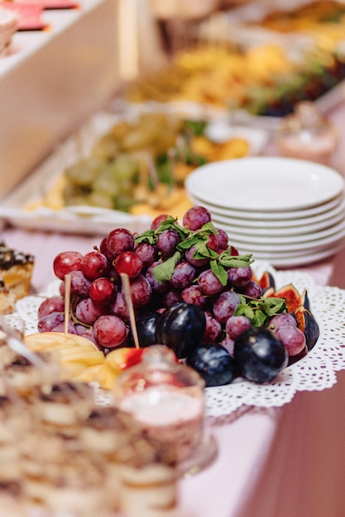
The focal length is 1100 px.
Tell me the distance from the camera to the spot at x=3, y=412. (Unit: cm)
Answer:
66.3
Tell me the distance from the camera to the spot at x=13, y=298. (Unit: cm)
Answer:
92.0
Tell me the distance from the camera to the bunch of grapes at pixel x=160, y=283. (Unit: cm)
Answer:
81.7
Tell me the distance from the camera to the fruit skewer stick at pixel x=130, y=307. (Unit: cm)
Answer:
75.8
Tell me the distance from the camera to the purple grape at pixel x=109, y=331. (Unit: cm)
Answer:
79.9
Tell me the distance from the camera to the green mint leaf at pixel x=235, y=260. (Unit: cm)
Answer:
80.7
